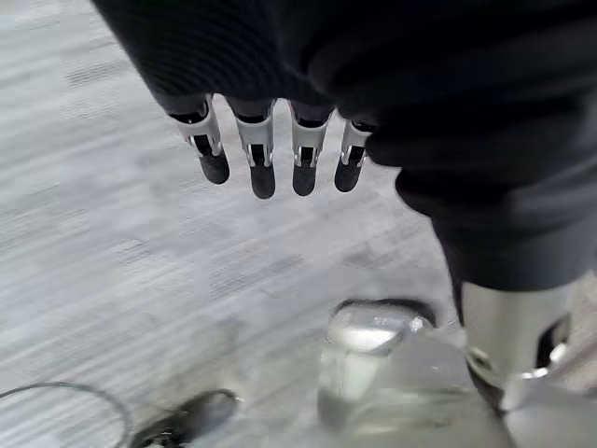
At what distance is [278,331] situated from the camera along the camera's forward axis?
0.612 metres

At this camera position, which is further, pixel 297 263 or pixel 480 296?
pixel 297 263

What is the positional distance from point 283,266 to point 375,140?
583mm

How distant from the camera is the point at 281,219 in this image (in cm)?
66.0

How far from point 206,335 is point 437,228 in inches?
23.87

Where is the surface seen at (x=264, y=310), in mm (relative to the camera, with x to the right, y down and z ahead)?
(-86, 148, 619)

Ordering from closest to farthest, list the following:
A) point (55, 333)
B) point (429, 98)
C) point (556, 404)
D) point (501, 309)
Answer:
point (429, 98)
point (501, 309)
point (556, 404)
point (55, 333)

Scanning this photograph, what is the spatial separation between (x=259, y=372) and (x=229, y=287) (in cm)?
18.3

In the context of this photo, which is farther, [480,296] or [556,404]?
[556,404]

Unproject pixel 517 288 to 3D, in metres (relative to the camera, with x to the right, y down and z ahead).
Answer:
(0.052, 0.012, 0.072)

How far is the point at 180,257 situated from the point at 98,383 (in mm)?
275

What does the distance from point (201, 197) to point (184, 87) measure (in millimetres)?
597

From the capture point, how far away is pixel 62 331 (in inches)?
21.97

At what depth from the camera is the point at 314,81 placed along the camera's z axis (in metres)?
0.063

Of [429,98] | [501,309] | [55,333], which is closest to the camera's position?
[429,98]

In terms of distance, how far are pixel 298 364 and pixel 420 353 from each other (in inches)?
12.88

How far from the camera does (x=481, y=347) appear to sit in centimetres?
9.5

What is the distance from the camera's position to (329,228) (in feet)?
2.206

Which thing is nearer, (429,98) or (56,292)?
(429,98)

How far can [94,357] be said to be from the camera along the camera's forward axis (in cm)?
56.0

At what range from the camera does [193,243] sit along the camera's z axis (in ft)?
2.053

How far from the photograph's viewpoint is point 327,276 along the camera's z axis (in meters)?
0.648

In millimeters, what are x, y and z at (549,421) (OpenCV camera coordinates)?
(126, 93, 149)
